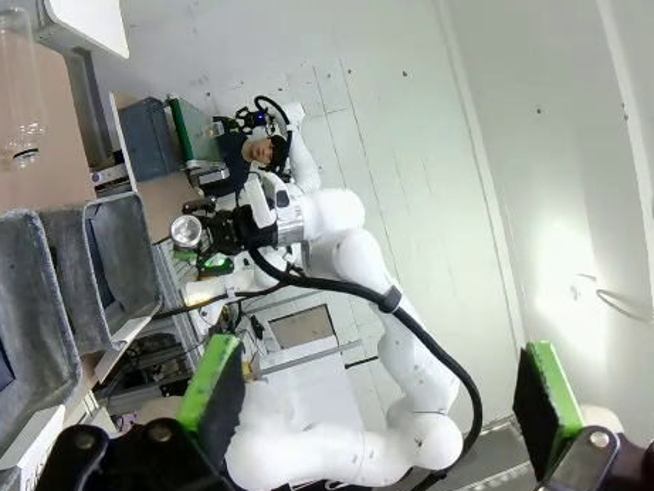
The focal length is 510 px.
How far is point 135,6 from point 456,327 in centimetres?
320.4

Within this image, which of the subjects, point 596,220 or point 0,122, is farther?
point 596,220

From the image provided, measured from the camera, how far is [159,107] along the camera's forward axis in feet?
6.066

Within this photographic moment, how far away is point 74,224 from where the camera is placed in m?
0.667

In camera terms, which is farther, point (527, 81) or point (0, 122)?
point (527, 81)

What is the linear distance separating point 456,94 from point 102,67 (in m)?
2.516

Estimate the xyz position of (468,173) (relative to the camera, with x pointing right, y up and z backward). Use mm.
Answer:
(1010, 507, -3551)

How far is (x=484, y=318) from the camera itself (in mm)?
3772

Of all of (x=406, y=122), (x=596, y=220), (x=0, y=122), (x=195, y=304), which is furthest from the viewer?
(x=406, y=122)

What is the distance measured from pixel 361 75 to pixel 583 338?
2.239 m

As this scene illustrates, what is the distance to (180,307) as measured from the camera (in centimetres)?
195.5

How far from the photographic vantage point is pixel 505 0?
2.449 m

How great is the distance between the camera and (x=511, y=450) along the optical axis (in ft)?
12.801

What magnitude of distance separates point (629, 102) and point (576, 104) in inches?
15.74

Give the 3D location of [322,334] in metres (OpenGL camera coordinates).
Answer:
(-0.022, -0.430, -2.474)

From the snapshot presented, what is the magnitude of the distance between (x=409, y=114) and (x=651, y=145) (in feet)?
6.299

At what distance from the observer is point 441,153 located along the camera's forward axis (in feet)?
11.566

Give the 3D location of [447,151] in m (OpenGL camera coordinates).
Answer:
(0.849, 0.663, -3.523)

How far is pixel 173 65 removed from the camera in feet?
10.792

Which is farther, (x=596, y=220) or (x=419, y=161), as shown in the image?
(x=419, y=161)

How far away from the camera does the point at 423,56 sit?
3.378 metres

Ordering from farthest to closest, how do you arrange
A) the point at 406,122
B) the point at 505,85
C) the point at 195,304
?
the point at 406,122 → the point at 505,85 → the point at 195,304

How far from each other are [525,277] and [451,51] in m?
1.644
